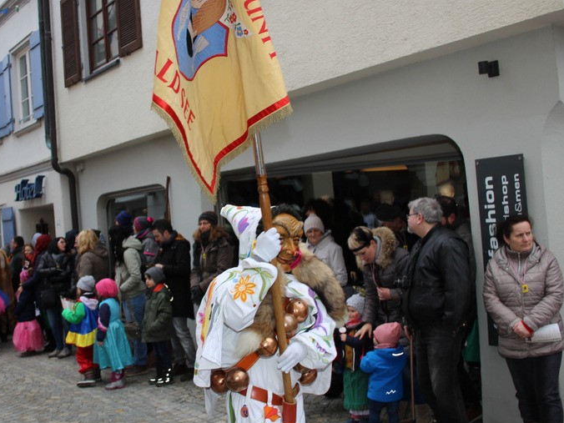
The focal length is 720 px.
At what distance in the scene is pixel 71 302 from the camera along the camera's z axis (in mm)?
9278

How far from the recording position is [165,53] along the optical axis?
4.12 meters

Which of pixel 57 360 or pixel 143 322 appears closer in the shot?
pixel 143 322

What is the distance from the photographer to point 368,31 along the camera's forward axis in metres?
6.12

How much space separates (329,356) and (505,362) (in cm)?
214

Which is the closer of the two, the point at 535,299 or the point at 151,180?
the point at 535,299

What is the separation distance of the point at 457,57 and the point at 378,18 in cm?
76

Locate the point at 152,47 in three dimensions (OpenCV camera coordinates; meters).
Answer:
(-1.69, -2.14, 9.19)

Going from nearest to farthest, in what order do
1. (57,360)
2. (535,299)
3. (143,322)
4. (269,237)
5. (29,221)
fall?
(269,237) → (535,299) → (143,322) → (57,360) → (29,221)

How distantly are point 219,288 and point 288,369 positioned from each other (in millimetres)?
550

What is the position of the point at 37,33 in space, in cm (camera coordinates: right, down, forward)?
(-445, -323, 1262)

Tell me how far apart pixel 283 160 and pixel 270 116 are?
3.81 m

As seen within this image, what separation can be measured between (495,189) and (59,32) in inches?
357

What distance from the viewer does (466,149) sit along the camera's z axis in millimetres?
5655

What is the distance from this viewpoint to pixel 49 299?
33.0 ft

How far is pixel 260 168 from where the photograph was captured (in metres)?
3.90

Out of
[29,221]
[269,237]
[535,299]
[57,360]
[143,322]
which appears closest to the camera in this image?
[269,237]

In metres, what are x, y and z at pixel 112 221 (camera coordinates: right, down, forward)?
(-2.93, 0.17, 12.19)

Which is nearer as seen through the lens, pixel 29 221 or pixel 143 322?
pixel 143 322

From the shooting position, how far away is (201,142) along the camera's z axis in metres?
4.13

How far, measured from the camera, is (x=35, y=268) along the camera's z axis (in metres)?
10.4

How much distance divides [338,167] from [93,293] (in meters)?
3.56

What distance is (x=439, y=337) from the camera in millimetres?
5118
